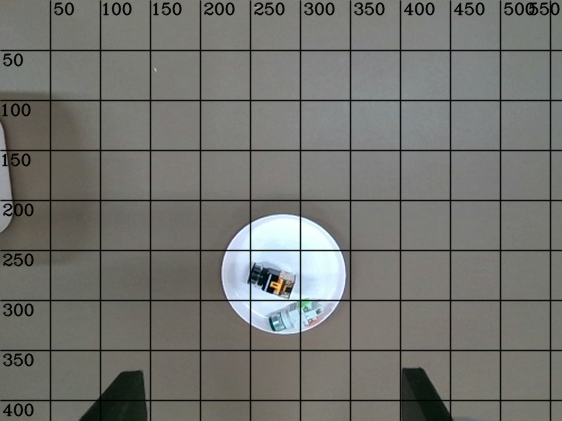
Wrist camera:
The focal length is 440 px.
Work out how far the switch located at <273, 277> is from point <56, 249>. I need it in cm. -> around 33.9 centimeters
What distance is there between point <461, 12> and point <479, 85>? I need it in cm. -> around 10.3 centimeters
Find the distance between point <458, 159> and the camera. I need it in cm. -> around 62.0 centimeters
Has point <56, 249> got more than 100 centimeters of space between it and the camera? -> no
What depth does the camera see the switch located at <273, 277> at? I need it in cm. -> around 63.0 centimeters
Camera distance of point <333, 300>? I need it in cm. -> around 65.0 centimeters
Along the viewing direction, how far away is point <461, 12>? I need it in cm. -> around 59.1 centimeters
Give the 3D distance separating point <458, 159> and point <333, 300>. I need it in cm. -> around 27.6 centimeters
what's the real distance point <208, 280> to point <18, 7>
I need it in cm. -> around 47.1 centimeters
